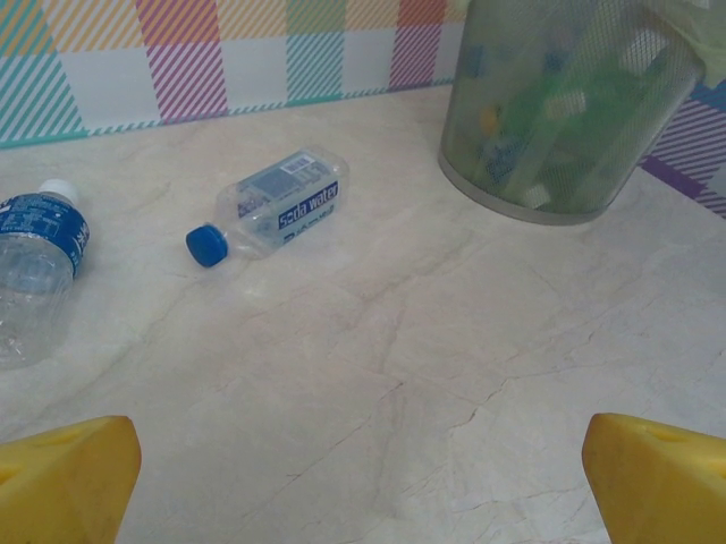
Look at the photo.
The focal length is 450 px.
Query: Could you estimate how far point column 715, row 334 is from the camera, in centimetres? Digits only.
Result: 39.0
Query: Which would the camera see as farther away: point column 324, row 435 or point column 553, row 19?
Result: point column 553, row 19
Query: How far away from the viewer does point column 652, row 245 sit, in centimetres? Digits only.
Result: 47.4
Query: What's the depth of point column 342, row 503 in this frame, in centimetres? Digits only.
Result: 26.1
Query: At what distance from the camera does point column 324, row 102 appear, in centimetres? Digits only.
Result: 63.5
